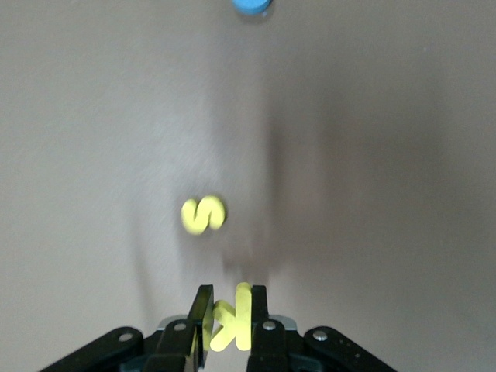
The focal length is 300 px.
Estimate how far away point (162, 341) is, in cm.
10.7
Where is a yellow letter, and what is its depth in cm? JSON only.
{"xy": [209, 212], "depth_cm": 18.0}
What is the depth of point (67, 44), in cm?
17.4
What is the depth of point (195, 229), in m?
0.18
